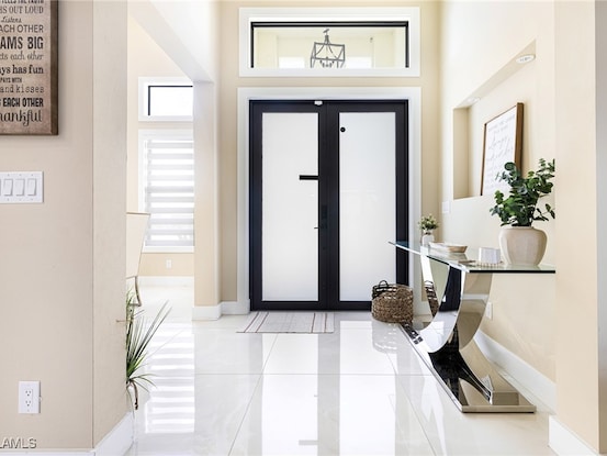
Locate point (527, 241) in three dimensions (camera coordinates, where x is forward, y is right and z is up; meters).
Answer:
(1.86, 1.11, -0.07)

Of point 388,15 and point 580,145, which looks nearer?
point 580,145

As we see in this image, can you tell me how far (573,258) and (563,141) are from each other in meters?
0.51

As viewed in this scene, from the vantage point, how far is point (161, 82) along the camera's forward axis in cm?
616

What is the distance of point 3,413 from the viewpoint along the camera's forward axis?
1.54 meters

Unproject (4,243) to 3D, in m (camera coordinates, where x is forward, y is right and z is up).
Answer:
(1.55, -1.18, -0.06)

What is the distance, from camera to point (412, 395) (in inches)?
88.2

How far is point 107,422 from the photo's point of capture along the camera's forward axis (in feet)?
5.41

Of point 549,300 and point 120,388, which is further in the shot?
point 549,300

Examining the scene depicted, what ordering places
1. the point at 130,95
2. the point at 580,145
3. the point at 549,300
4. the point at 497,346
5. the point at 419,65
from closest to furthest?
the point at 580,145
the point at 549,300
the point at 497,346
the point at 419,65
the point at 130,95

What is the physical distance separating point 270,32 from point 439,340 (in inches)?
150

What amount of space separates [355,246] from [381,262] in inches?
14.1

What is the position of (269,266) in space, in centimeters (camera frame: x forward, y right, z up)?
(449, -40, -45)

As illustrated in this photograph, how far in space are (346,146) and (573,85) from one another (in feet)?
9.70

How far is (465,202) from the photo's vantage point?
3371 mm

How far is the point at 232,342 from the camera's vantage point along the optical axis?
333cm

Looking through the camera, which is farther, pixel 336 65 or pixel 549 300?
pixel 336 65

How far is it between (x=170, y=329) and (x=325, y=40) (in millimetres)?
3628

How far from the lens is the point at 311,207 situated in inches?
176

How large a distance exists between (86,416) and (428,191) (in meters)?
3.75

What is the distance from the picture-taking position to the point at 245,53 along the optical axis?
4.36 meters

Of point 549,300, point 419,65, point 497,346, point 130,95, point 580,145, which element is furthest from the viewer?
point 130,95

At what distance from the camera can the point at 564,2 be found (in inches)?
63.4
